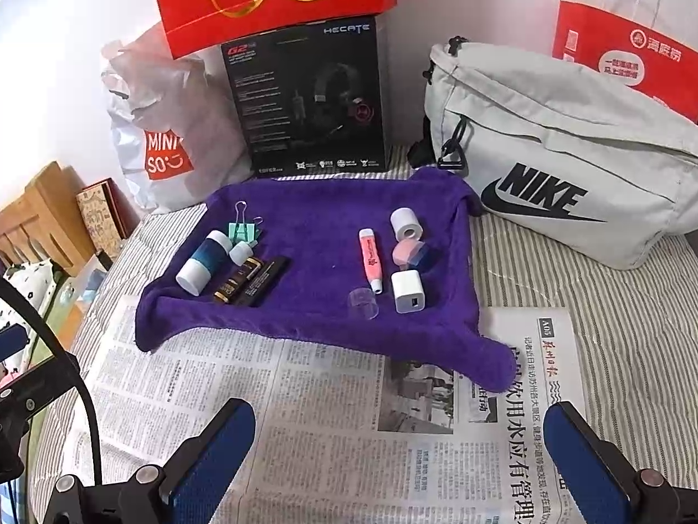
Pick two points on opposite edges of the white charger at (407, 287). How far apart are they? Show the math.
Real span ~ 3.9 cm
Edges: (404, 271), (412, 312)
Span in the image = sqrt((412 - 404)**2 + (312 - 271)**2) = 42 px
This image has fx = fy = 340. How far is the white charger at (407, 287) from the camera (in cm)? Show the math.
Depth = focal length * real span / span in the image = 340 * 3.9 / 42 = 31.6 cm
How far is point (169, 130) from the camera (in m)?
0.32
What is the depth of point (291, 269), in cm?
35.9
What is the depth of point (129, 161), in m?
0.38
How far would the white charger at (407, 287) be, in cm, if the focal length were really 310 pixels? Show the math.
Depth = focal length * real span / span in the image = 310 * 3.9 / 42 = 28.8 cm
